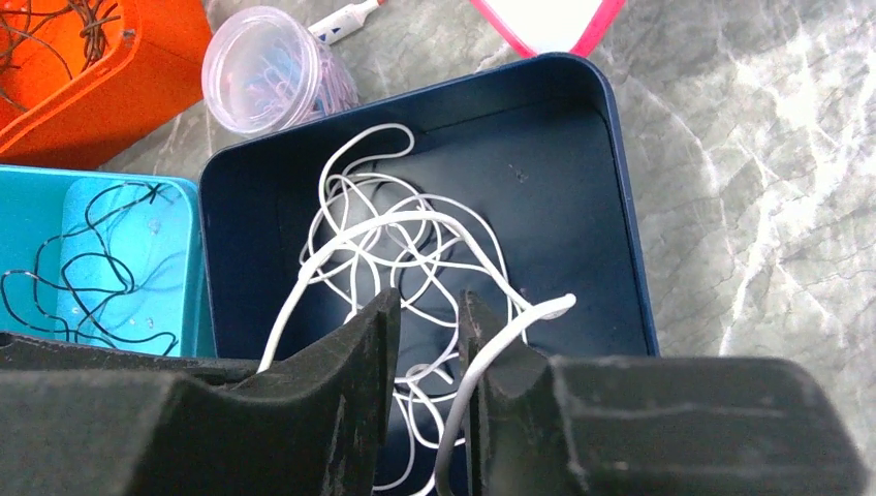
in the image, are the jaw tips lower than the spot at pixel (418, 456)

No

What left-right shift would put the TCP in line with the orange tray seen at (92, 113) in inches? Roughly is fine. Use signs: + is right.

-8

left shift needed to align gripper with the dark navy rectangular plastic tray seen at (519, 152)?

No

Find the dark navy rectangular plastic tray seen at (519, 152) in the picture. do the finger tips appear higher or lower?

Lower

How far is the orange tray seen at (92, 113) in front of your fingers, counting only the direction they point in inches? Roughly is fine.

6

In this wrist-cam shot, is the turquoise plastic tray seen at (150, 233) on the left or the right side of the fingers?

left

